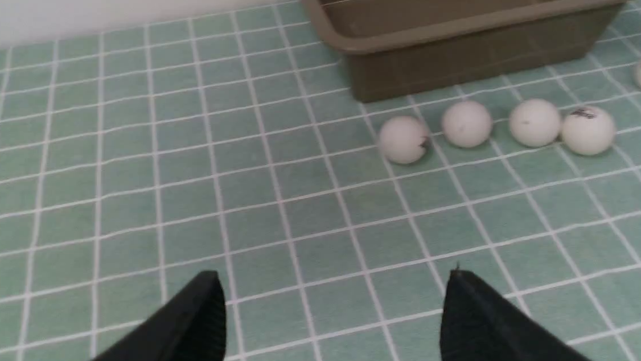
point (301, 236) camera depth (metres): 0.391
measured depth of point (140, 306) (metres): 0.360
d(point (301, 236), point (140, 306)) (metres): 0.124
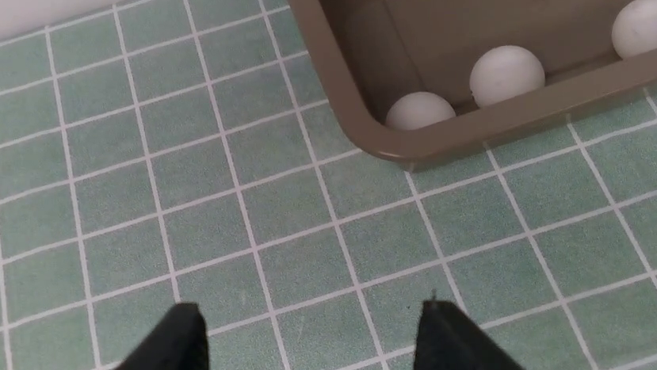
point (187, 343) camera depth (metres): 0.100
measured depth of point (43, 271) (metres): 0.403
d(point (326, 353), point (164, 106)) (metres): 0.187
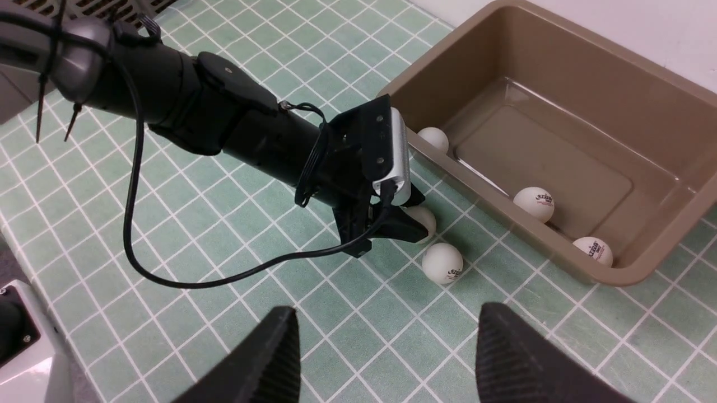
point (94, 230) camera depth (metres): 0.613
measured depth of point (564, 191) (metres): 0.550
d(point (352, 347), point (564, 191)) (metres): 0.280
